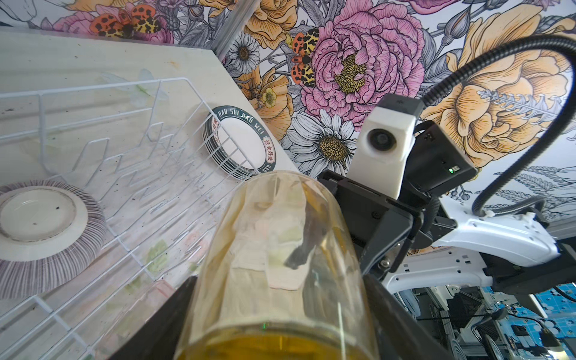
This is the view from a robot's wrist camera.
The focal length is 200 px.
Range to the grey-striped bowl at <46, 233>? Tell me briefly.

In camera coordinates, the grey-striped bowl at <46, 233> has a depth of 19.0 cm.

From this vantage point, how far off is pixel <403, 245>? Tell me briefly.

The camera sees pixel <403, 245> at a depth of 18.9 cm.

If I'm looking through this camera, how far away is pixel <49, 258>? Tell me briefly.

The z-distance from the camera to pixel <49, 258> is 19.3 cm.

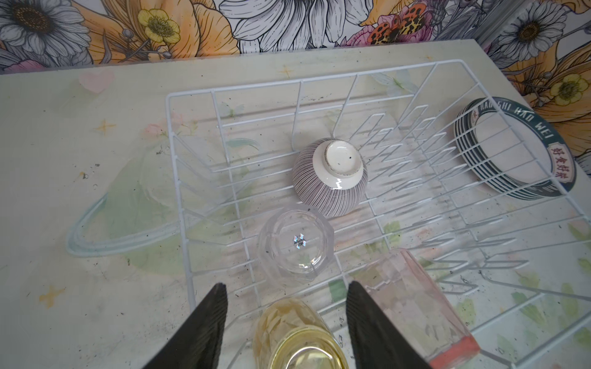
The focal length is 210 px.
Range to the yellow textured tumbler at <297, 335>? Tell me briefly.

In camera coordinates, the yellow textured tumbler at <297, 335> has a depth of 15.9 cm.

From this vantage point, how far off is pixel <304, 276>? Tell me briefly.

The camera sees pixel <304, 276> at a depth of 18.1 cm.

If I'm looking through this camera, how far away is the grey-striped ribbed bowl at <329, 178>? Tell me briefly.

The z-distance from the camera to the grey-striped ribbed bowl at <329, 178> is 26.2 cm.

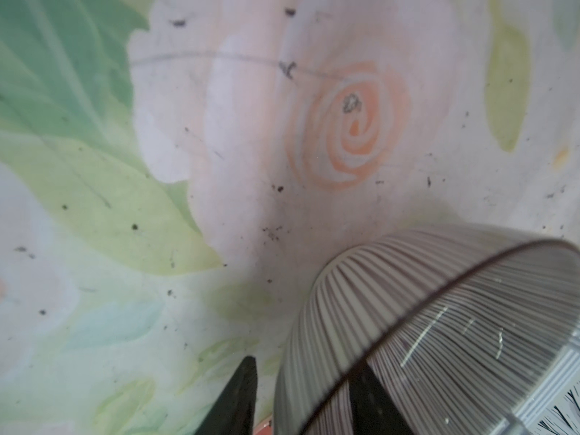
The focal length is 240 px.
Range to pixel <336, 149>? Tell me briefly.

In camera coordinates, pixel <336, 149> has a depth of 9.1 cm.

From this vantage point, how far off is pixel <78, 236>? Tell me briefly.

The camera sees pixel <78, 236> at a depth of 7.7 cm.

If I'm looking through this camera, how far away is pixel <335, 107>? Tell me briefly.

The z-distance from the camera to pixel <335, 107> is 8.5 cm.

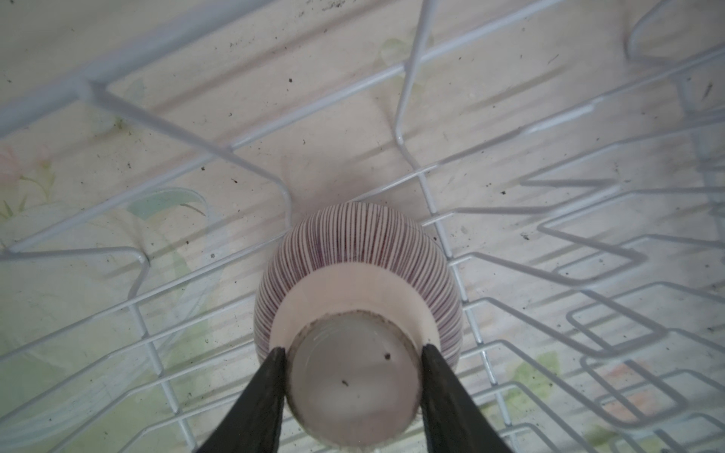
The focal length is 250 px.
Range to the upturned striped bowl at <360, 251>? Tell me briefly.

In camera coordinates, the upturned striped bowl at <360, 251> has a depth of 10.4 cm.

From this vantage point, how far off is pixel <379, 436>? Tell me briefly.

The camera sees pixel <379, 436> at a depth of 8.9 cm.

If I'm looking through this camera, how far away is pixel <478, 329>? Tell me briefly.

The z-distance from the camera to pixel <478, 329> is 17.2 cm.

